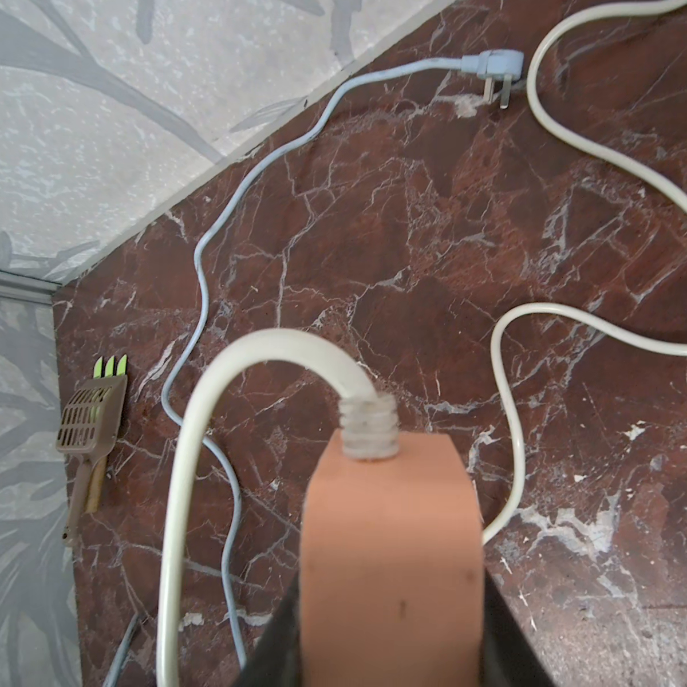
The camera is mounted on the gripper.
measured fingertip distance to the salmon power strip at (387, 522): 0.031 m
